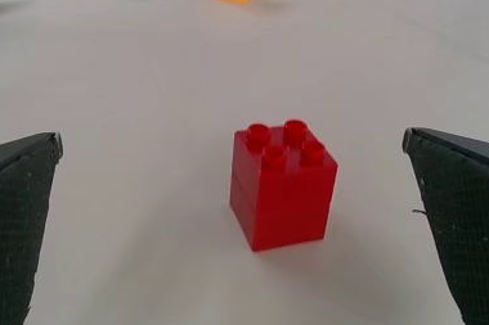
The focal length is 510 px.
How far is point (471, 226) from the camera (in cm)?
8.0
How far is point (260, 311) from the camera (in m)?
0.17
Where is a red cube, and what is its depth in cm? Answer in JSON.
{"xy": [285, 172], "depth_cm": 18.2}
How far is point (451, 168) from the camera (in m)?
0.09
